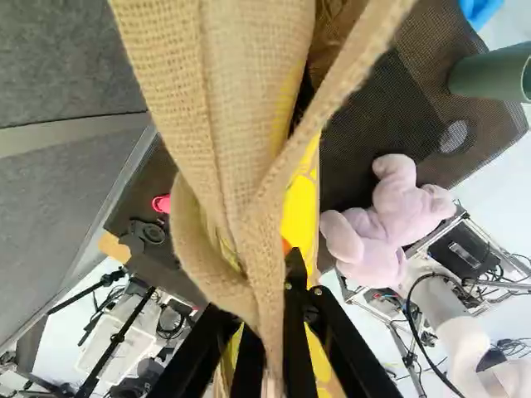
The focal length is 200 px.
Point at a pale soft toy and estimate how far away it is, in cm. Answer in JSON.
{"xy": [366, 240], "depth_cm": 41.5}
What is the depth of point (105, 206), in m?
0.55
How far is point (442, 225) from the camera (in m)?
0.64
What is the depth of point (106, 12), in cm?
19.0
